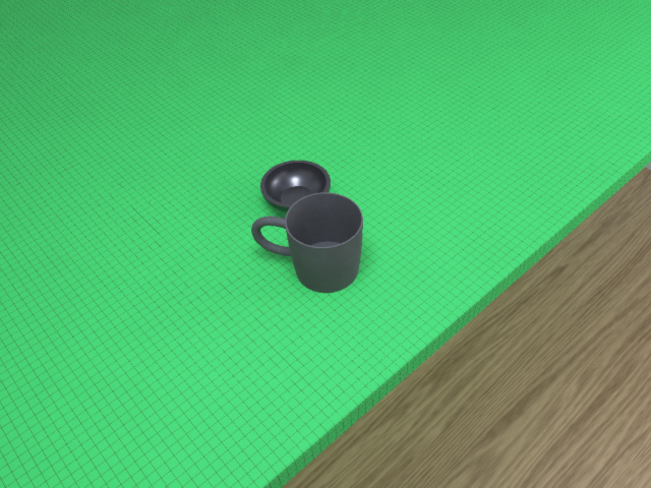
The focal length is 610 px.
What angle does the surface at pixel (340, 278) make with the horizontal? about 85 degrees
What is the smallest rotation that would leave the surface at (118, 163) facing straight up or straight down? about 0 degrees
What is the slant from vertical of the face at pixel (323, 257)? about 1 degree
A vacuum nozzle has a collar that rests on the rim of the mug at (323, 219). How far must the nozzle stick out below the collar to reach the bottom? about 6.9 centimeters
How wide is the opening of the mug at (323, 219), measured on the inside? about 7.4 centimeters
